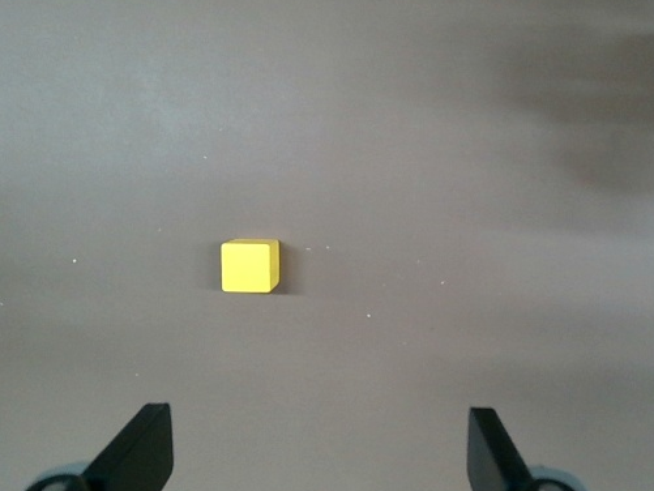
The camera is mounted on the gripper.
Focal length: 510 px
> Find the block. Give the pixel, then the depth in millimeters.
(252, 264), 515 mm
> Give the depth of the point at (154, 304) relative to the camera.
583 mm
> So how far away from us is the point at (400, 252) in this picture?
548 mm
